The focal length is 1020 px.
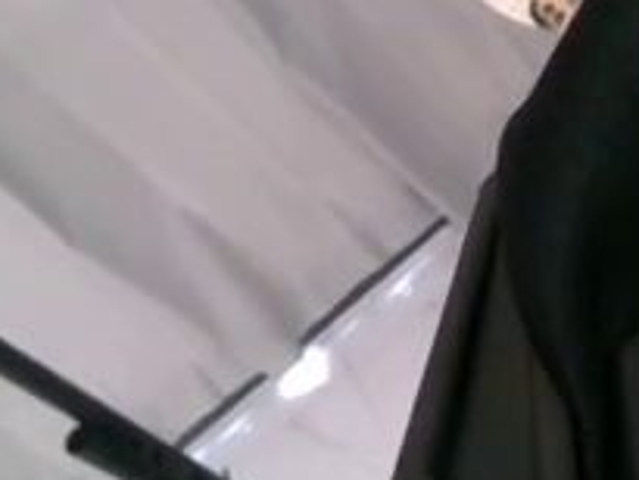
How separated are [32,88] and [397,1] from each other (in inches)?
21.04

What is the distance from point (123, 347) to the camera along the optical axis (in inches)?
64.94

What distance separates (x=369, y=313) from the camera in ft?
5.66

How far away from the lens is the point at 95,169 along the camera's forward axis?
1.50 m

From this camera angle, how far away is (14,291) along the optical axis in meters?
1.53

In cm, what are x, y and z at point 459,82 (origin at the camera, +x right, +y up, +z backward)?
(23.7, 25.8, -163.6)

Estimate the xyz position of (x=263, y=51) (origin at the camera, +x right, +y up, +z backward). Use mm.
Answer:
(-73, 272, -1476)

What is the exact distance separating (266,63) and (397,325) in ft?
1.59

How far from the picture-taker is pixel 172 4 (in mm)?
1405

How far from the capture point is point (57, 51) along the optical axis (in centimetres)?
138.5

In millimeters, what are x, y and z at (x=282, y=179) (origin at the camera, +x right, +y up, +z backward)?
(-50, 94, -1619)

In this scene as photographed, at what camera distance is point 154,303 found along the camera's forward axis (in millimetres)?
1599

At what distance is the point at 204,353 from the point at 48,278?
0.970 feet

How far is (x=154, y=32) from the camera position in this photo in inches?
55.85

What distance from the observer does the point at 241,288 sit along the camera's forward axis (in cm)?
168.9
